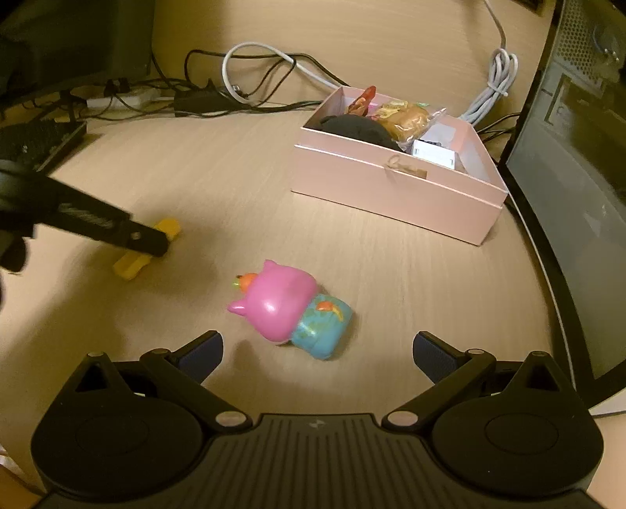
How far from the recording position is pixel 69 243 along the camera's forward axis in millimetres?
199

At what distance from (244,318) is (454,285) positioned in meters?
0.163

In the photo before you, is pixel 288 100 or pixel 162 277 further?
pixel 288 100

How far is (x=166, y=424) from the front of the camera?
5.1 cm

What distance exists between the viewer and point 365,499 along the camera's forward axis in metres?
0.036

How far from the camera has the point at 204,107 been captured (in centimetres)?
37.9

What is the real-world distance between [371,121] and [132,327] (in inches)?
10.56

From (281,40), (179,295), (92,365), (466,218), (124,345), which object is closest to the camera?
(92,365)

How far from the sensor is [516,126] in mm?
288

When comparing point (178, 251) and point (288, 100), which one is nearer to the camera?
point (178, 251)

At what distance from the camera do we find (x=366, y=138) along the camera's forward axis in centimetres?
24.1

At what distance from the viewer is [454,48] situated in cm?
29.3

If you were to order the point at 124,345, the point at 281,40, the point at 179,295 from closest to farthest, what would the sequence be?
the point at 124,345, the point at 179,295, the point at 281,40

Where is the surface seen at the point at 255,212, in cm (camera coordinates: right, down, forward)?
(-5.0, -5.1, 24.6)

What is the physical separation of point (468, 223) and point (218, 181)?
0.241 meters

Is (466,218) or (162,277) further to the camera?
(466,218)

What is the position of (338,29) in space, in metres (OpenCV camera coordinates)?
(0.036, -0.349, 0.318)

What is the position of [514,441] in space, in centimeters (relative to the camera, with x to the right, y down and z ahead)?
(4.2, 3.5, 4.2)

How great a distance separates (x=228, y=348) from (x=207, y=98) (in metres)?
0.388

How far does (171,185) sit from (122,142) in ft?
0.552

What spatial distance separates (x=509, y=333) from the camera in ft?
0.634

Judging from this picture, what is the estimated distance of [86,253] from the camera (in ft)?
0.640

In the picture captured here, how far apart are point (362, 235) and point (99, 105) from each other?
571 mm
